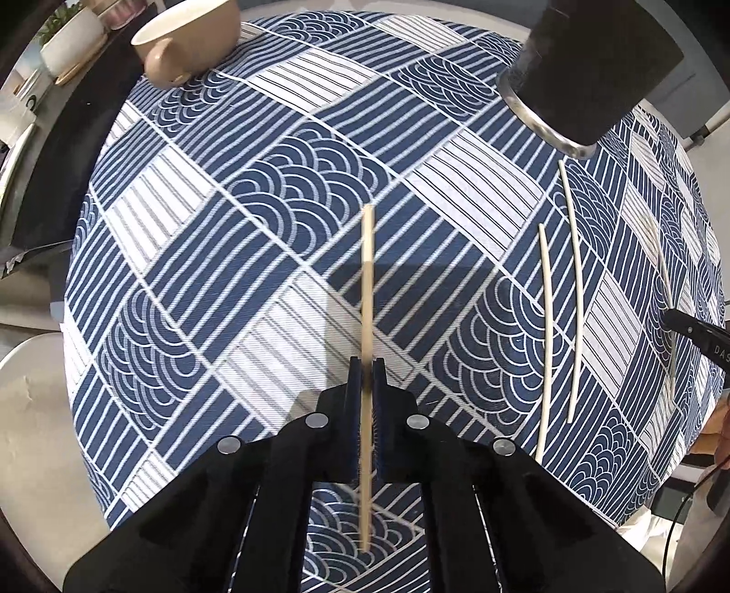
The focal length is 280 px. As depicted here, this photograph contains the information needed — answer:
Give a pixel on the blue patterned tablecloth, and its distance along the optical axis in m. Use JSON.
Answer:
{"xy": [273, 219], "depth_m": 0.143}

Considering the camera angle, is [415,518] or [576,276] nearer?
[415,518]

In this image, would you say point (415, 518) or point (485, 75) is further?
point (485, 75)

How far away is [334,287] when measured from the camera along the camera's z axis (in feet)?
0.459

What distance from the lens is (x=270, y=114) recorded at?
0.508ft

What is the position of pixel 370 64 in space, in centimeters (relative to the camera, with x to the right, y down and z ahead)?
(0.5, -18.9, 16.9)

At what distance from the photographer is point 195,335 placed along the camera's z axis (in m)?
0.131

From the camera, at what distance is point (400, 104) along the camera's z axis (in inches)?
6.42

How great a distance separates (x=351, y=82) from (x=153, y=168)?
0.520ft

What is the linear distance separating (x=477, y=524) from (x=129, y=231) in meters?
0.225

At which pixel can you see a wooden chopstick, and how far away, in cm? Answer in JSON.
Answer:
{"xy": [366, 292], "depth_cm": 13.9}

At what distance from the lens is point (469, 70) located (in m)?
0.179

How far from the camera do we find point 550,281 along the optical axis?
14.5 cm

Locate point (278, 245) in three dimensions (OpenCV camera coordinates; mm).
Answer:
(-45, -27, 141)

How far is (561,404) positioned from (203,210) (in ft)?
0.830

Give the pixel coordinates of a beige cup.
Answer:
(188, 41)

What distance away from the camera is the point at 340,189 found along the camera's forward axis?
149 millimetres

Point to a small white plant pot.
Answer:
(68, 39)

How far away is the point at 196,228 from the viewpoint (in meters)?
0.140

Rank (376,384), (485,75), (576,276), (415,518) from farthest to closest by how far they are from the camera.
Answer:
(485,75)
(576,276)
(415,518)
(376,384)

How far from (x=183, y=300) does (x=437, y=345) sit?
0.140 metres
